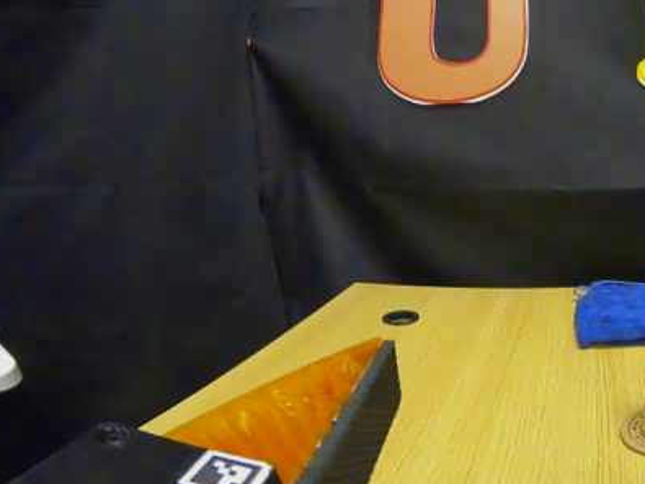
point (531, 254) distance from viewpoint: 729 millimeters
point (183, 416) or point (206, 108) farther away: Point (206, 108)
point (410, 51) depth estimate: 743 millimeters
